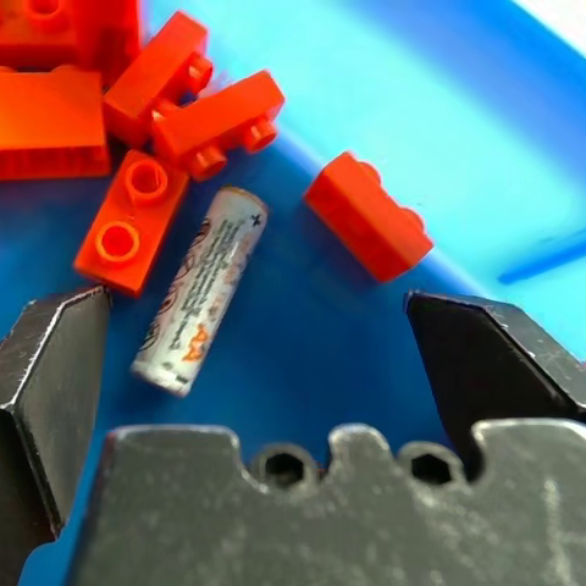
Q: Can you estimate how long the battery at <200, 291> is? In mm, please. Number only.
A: 51
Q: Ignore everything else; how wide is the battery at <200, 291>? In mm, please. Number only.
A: 14
